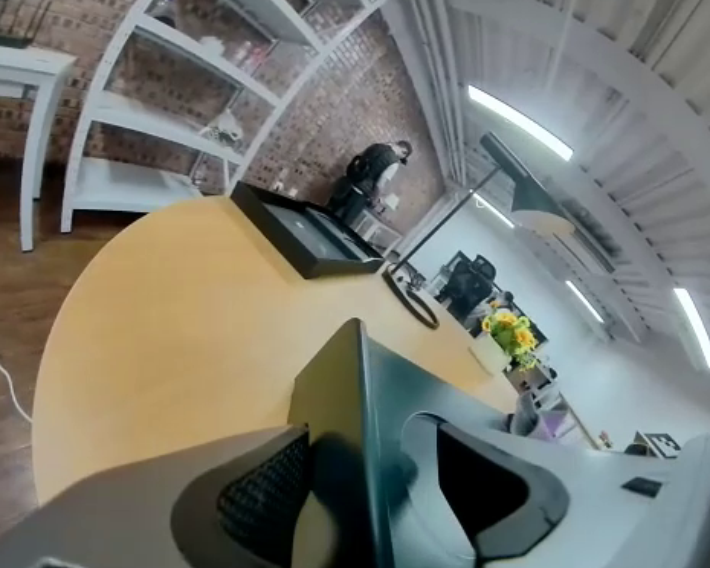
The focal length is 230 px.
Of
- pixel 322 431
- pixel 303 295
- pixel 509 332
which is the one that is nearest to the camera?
pixel 322 431

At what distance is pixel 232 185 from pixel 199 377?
1670 millimetres

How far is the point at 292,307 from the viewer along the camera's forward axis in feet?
0.847

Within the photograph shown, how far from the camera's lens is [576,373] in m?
3.084

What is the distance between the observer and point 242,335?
0.182 metres

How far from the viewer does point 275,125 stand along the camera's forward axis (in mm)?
1917

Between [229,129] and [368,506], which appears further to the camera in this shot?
[229,129]

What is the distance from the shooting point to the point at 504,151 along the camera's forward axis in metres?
0.474

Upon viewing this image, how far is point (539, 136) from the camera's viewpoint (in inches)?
60.82

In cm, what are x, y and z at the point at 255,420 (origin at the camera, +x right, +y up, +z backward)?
(-6.7, -8.7, -13.1)

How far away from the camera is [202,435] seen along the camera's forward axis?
0.102 meters

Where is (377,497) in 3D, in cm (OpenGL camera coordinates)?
(0.6, -6.9, -5.7)

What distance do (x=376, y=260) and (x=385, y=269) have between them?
11.0 centimetres

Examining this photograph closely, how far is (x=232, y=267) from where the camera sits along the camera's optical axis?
0.798ft

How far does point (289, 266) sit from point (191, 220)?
0.464ft

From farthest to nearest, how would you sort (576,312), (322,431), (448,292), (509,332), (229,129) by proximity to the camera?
(576,312), (448,292), (229,129), (509,332), (322,431)

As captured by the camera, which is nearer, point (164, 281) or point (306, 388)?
point (306, 388)

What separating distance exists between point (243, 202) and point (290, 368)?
0.307m

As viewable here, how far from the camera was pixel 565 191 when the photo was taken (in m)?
2.435

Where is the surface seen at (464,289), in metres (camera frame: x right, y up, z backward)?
(1.035, -0.038, -2.036)

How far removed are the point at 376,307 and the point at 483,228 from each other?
5.053 meters

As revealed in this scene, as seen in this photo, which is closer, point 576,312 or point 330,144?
point 330,144

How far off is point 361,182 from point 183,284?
8.537 feet
